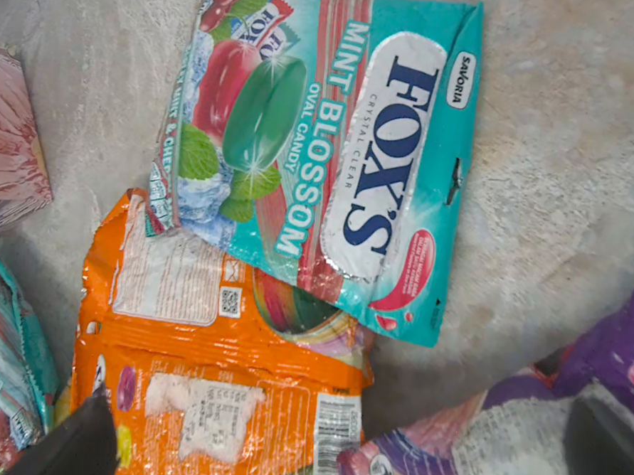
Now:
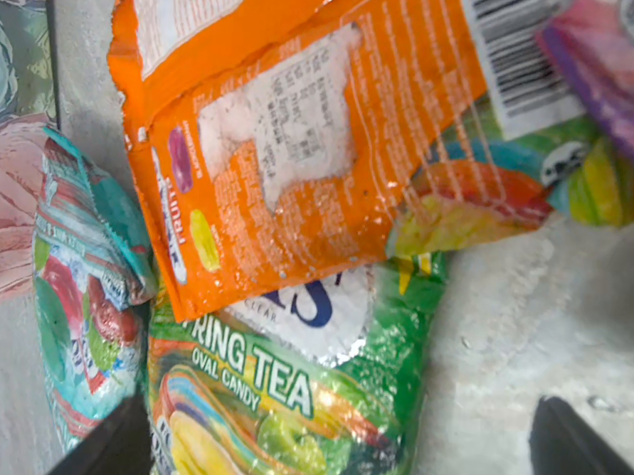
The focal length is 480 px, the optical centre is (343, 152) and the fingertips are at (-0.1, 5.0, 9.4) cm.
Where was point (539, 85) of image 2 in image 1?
[334, 471]
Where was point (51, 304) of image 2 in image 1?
out of view
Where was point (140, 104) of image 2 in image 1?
[101, 314]
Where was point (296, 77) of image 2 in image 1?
[223, 396]
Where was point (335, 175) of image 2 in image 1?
[226, 463]
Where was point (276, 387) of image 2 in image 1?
out of view
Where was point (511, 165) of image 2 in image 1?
out of view
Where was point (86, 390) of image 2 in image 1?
out of view
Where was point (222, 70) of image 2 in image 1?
[178, 356]
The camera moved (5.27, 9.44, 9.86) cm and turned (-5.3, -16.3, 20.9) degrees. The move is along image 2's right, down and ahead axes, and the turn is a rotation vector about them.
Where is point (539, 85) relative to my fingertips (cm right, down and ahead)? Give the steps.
Same point in image 1: (334, 471)
Lens distortion: small, but non-square pixels can throw off triangulation
Depth by eye ≈ 8.4 cm
Right of the camera = (x − centre x) × depth ÷ focal length = (539 − 343) × 8.4 ÷ 480 = 3.4 cm
Down from the camera = (y − centre y) × depth ÷ focal length = (85 − 152) × 8.4 ÷ 480 = -1.2 cm
From the fingertips = (right, down, depth) − fingertips = (3.4, -1.2, 8.4) − (-0.1, 5.0, 9.4) = (3.5, -6.2, -1.0) cm
Between the fingers? no
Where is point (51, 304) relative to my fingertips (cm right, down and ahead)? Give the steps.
Same point in image 1: out of view, so can't triangulate
Depth by eye ≈ 22.8 cm
Right of the camera ≈ -13.8 cm
Down from the camera ≈ 6.8 cm
From the fingertips = (right, down, depth) − fingertips = (-13.8, 6.8, 22.8) − (-0.1, 5.0, 9.4) = (-13.7, 1.8, 13.4) cm
Between the fingers? no
